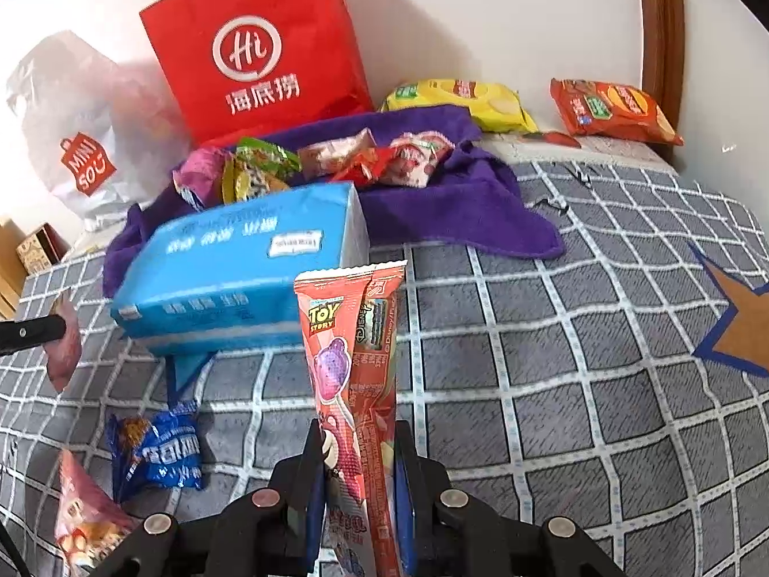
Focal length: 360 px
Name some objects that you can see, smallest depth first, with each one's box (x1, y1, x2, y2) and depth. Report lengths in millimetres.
blue snack packet: [105, 401, 202, 504]; 157 mm
blue box: [111, 183, 369, 356]; 167 mm
purple cloth: [104, 105, 564, 297]; 206 mm
yellow snack bag: [234, 158, 288, 202]; 244 mm
green candy packet: [235, 137, 301, 181]; 283 mm
yellow snack bag: [381, 79, 539, 132]; 327 mm

